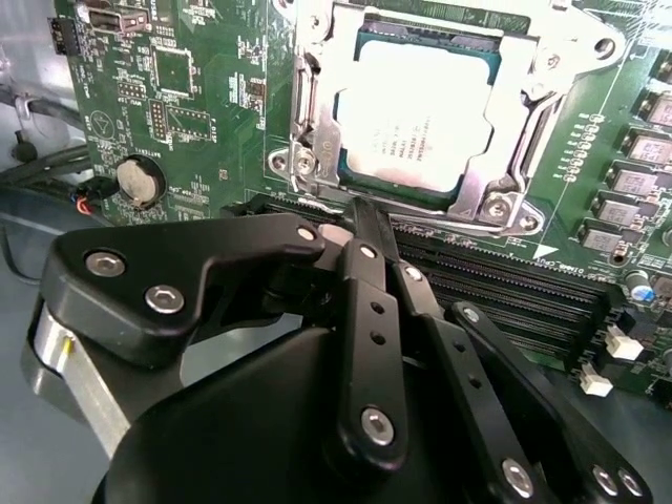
[request] Find the depth of the spot at column 267, row 425.
[reply] approximately 2.6 in
[request] Find the depth of the spot at column 659, row 114.
[reply] approximately 4.4 in
[request] Find the depth of the spot at column 297, row 82.
[reply] approximately 5.5 in
[request] Find the depth of the spot at column 594, row 461.
[reply] approximately 3.2 in
